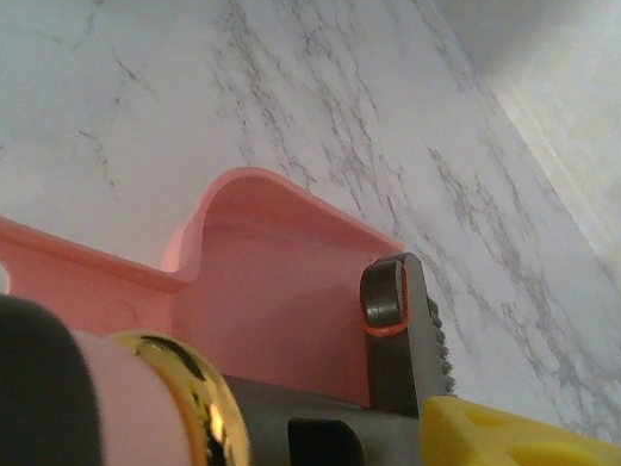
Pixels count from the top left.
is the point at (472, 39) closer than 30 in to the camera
Yep

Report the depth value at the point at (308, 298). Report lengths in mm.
208 mm

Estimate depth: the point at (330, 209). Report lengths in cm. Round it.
21 cm

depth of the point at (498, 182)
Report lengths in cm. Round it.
39 cm

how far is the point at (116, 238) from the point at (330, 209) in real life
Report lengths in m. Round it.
0.09 m

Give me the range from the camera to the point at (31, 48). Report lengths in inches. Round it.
7 in

